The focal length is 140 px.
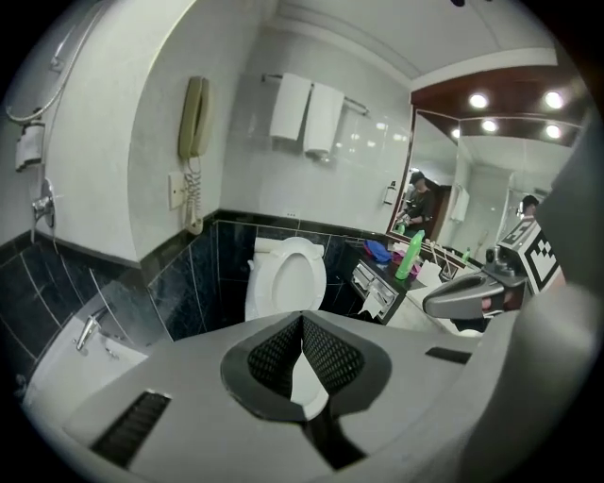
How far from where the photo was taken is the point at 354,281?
821mm

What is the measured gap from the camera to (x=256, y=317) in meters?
0.692

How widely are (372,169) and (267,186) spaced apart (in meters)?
0.662

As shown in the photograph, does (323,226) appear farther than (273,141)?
Yes

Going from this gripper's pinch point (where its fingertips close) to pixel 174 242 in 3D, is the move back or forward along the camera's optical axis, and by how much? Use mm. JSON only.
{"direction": "forward", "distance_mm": 213}

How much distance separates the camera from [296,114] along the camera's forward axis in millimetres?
527

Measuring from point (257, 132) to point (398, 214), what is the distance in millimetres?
1082

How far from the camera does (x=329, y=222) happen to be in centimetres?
87.5

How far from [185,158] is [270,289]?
576 mm

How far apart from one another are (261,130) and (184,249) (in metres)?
0.645

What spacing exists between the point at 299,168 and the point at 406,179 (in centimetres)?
79.6

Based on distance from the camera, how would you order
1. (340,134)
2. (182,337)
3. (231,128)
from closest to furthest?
(182,337), (231,128), (340,134)

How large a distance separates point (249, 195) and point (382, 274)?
78.0 centimetres

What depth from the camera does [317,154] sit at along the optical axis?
0.675m

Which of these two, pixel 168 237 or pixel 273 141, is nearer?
pixel 168 237

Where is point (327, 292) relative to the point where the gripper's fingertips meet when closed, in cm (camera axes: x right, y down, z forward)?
(22.6, 37.8, 99.2)

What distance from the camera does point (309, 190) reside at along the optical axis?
0.770 m

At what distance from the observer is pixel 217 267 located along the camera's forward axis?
0.803m

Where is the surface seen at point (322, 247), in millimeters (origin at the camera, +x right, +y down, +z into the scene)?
(142, 48, 867)

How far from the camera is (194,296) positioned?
474mm

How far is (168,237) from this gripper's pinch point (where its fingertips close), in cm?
39.5

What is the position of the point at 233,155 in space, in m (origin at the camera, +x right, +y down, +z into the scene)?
(-0.328, -0.426, 0.617)

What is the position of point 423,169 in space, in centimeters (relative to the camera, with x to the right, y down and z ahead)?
(93.2, -53.1, 80.5)

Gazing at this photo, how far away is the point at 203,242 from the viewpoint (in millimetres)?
551

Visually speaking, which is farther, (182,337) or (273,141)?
(273,141)

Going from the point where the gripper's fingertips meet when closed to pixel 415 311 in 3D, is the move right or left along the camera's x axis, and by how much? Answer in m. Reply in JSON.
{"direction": "right", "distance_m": 0.444}

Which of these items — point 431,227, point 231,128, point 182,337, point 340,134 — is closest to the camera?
point 182,337
